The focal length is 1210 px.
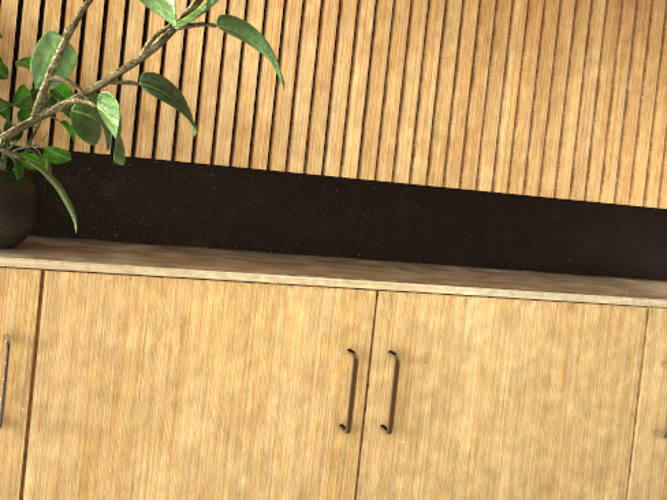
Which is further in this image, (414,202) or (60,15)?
(414,202)

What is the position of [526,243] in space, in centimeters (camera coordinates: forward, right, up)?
(575, 93, 3)

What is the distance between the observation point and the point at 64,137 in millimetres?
4902

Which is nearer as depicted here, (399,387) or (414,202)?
(399,387)

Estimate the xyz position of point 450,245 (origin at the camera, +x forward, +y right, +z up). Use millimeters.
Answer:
(5642, 546, 22)

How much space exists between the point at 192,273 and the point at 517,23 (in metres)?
1.96

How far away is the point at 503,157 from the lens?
5450mm

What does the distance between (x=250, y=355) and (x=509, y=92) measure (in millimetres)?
1766

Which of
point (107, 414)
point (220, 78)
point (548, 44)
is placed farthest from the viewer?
point (548, 44)

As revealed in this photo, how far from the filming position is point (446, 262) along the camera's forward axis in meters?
5.64

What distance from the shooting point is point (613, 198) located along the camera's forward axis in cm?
563

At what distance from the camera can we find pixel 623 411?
5.08 m

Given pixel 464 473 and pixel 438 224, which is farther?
pixel 438 224

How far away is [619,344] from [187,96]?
2073 millimetres

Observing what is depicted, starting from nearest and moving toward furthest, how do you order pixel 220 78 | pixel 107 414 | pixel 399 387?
pixel 107 414 → pixel 399 387 → pixel 220 78

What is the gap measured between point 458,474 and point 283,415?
78cm

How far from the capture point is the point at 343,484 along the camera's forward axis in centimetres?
475

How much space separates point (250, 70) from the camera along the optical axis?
5079 millimetres

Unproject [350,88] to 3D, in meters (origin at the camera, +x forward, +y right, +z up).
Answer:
(5.24, 0.07, 0.70)

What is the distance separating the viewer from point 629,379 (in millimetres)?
5073

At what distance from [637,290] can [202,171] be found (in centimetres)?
200

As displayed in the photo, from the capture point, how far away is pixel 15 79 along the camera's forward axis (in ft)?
16.0

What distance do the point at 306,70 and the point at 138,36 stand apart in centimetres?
71
